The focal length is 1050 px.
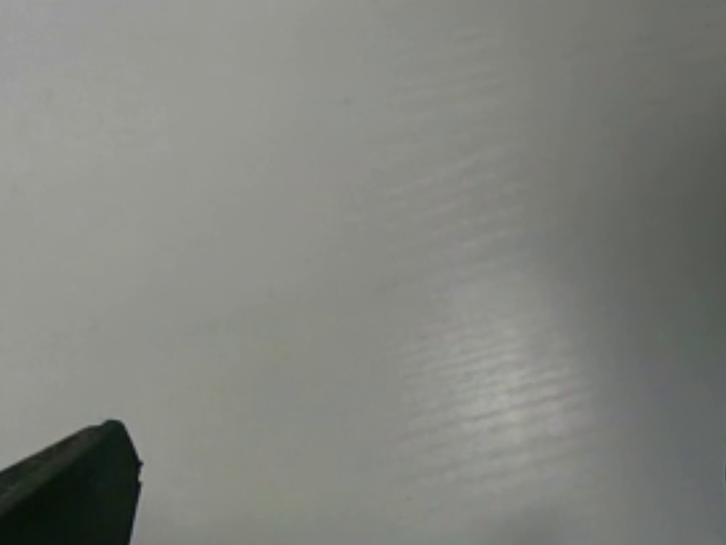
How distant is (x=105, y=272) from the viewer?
25.7 cm

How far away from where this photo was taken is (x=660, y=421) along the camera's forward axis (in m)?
0.245

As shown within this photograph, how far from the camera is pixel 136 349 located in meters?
0.253

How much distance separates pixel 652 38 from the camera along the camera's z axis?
266 mm

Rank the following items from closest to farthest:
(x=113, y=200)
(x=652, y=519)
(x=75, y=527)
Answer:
(x=75, y=527) → (x=652, y=519) → (x=113, y=200)

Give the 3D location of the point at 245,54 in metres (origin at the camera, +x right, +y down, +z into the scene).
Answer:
(-0.029, -0.054, 0.268)

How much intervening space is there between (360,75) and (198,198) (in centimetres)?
5.1

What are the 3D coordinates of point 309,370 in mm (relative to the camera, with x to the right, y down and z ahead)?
(-12, 24, 250)

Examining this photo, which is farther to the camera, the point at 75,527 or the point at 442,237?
the point at 442,237

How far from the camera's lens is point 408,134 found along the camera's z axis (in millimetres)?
262

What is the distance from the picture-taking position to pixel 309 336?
0.252m

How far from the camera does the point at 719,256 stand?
0.253m

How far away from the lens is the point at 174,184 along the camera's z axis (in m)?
0.261

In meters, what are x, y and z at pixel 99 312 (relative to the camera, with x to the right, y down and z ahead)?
(-0.062, 0.010, 0.255)

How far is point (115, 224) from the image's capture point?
0.259m

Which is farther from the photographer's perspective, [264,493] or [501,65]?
[501,65]

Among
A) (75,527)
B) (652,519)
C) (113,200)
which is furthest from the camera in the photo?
(113,200)

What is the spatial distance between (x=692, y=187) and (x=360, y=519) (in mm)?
116

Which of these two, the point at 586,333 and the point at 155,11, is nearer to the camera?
the point at 586,333

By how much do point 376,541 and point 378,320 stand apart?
2.05 inches

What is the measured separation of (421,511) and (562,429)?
39 millimetres

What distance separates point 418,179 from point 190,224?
57mm

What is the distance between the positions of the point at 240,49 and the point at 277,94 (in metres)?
0.015
